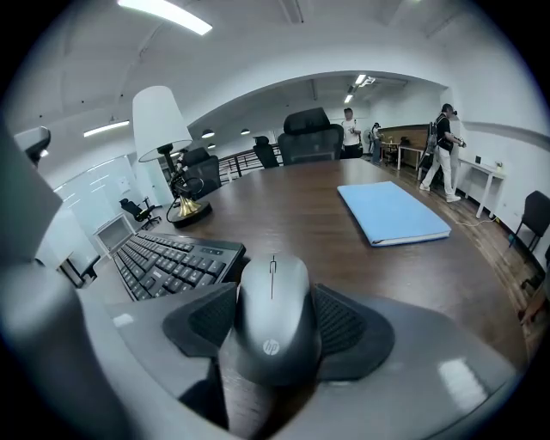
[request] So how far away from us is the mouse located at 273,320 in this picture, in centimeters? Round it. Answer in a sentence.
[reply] The mouse located at 273,320 lies at roughly 7 centimeters from the camera.
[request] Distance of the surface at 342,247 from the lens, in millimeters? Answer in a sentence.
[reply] The surface at 342,247 sits 161 millimeters from the camera.
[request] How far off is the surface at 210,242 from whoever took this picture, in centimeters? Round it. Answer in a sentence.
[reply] The camera sees the surface at 210,242 at a depth of 19 centimeters.
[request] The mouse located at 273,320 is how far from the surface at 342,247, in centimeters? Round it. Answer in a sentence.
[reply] The actual distance between the surface at 342,247 and the mouse located at 273,320 is close to 13 centimeters.
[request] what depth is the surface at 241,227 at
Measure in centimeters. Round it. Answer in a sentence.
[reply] The camera is separated from the surface at 241,227 by 26 centimeters.
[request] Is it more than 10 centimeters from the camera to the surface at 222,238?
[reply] Yes.
